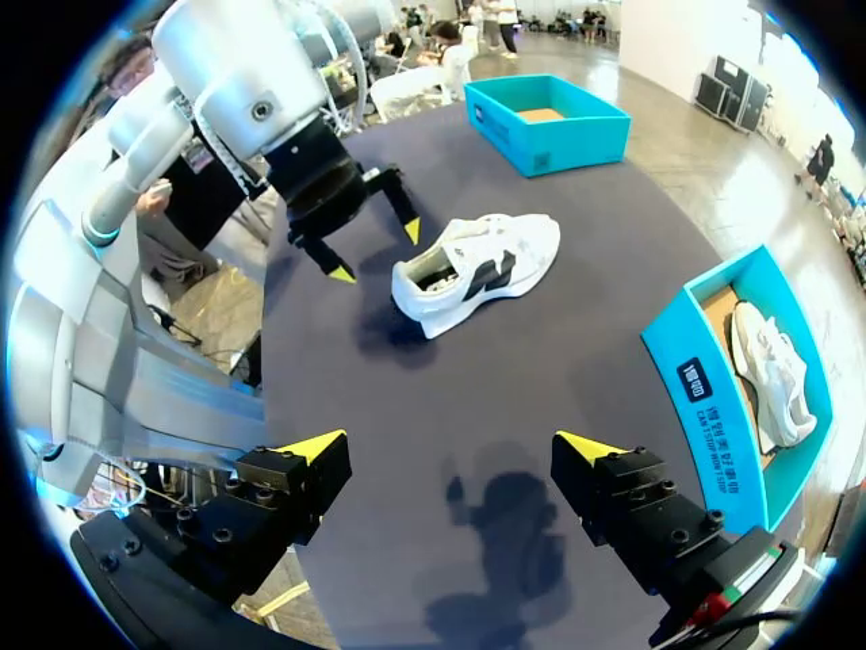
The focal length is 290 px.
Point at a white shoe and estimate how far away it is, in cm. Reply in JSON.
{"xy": [494, 256], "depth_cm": 37.6}
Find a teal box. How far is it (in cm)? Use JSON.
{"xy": [590, 134], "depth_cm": 46.3}
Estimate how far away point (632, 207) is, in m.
0.479
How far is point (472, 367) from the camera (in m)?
0.404
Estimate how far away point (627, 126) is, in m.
0.443
